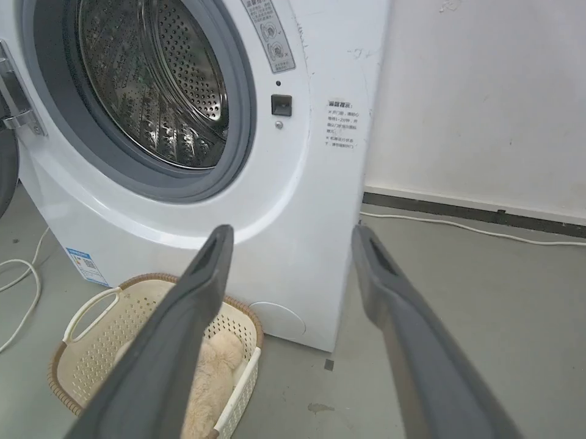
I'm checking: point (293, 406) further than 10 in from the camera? yes
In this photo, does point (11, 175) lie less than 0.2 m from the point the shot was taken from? no
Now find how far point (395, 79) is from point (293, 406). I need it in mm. Somewhere around 749 mm.
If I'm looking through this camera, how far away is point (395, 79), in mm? 731 mm from the camera.
